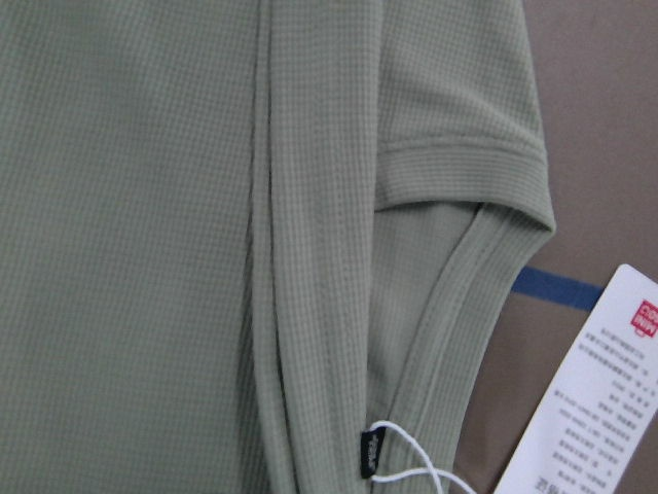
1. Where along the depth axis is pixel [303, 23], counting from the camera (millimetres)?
Roughly 160 millimetres.
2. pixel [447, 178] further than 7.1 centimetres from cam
Yes.
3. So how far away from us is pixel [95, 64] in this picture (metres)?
About 0.152 metres.
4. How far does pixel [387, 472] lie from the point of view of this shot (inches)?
Its depth is about 6.1 inches.
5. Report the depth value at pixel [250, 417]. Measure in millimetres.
Approximately 152 millimetres.
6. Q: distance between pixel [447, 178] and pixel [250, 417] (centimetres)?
I'd say 10.2 centimetres.
